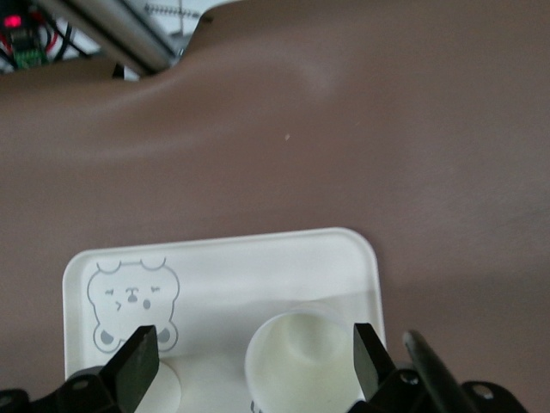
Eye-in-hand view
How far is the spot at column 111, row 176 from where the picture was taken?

approximately 34.9 cm

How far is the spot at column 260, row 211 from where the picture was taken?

approximately 31.5 cm

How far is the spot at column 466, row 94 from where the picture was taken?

approximately 28.6 cm

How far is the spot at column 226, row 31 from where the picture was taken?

approximately 33.5 cm

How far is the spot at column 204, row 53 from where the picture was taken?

approximately 33.8 cm

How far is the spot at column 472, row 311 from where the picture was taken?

approximately 27.3 cm

